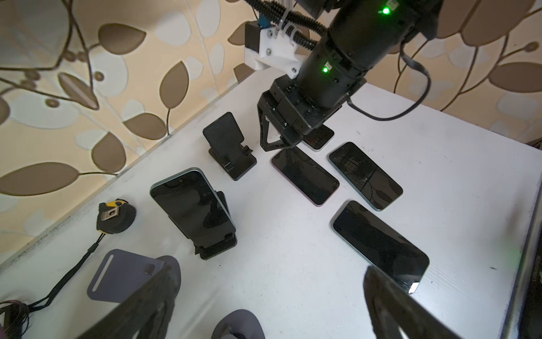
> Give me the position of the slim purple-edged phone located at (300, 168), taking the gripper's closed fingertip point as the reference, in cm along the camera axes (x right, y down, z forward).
(6.6, -5.1, 32.0)
